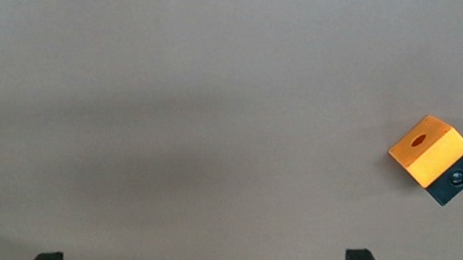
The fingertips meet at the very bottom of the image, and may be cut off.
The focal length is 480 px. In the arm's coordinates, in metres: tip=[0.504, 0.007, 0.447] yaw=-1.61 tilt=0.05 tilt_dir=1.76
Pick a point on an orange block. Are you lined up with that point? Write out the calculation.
Orange block: at (436, 157)
Going straight down, the gripper lands at: (241, 87)
Gap right in the image ≈ 0.223 m
Gap up in the image ≈ -0.072 m
Image right, in the arm's axes = (cos(yaw), sin(yaw)) = (cos(-1.61), sin(-1.61)) = (-0.039, -0.999)
Image up, in the arm's axes = (-sin(yaw), cos(yaw)) = (0.999, -0.039)
Move = gap right × image right + gap up × image up = 0.223 × (-0.039, -0.999) + (-0.072) × (0.999, -0.039) = (-0.081, -0.220) m
New position = tip + move = (0.504, 0.007) + (-0.081, -0.220) = (0.423, -0.213) m
Distance to move = √((-0.081)² + (-0.220)²) = 0.234 m
Lined up (within 0.02 m)? 0.234 ≥ 0.02, so no
